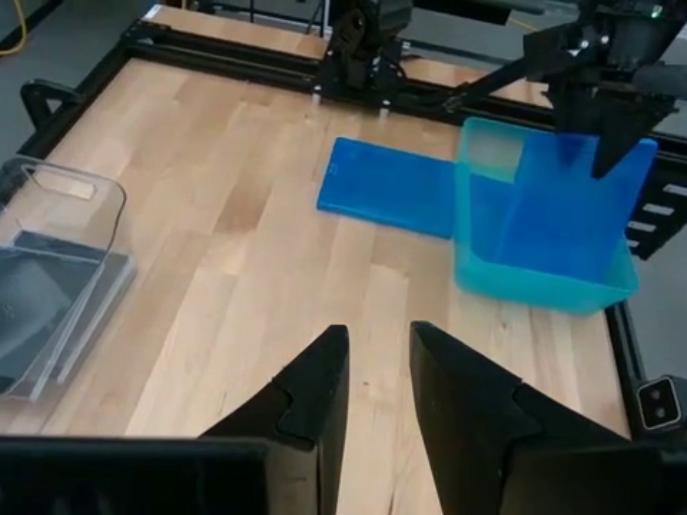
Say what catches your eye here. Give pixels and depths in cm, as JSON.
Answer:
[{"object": "translucent blue jewel case", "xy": [564, 215], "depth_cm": 53.2}]

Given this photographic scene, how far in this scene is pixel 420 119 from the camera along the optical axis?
747 mm

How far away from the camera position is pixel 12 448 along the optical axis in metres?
0.034

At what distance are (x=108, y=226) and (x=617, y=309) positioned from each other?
0.607 metres

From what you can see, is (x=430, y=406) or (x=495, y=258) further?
(x=495, y=258)

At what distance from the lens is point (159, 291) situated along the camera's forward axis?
0.490m

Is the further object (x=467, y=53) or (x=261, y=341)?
(x=467, y=53)

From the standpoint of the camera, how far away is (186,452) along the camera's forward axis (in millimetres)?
34

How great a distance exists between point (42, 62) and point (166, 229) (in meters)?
2.306

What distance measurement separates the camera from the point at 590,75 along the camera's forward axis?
423 mm

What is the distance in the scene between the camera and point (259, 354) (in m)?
0.464

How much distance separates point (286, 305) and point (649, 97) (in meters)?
0.377

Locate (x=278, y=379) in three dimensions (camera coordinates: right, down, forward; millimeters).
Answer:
(-11, 20, 75)

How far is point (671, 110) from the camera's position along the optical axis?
1.272ft

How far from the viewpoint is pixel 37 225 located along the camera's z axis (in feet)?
1.688

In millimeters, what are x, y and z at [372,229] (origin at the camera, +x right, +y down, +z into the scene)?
(36, -35, 590)

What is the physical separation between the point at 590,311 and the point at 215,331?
1.385ft

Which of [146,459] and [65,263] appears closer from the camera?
[146,459]
